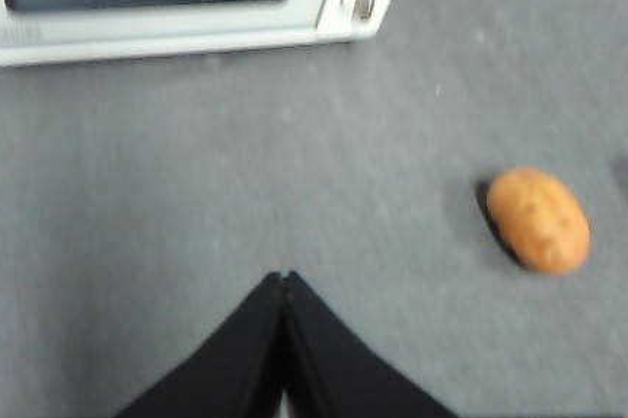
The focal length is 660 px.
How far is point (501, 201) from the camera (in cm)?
53.2
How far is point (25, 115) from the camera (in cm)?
53.4
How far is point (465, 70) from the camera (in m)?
0.665
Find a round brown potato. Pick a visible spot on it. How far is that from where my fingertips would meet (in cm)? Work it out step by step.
Where the fingertips would meet: pixel (287, 319), depth ≈ 12.3 cm
Round brown potato: pixel (538, 214), depth ≈ 50.7 cm
Ahead = object depth − fingertip depth = 50.7 − 12.3 = 38.4 cm
Right of the fingertips ≈ 19.5 cm
Down from the fingertips ≈ 1.2 cm
Straight-line distance = √(ahead² + right² + down²) = √(38.4² + 19.5² + 1.2²) = 43.1 cm
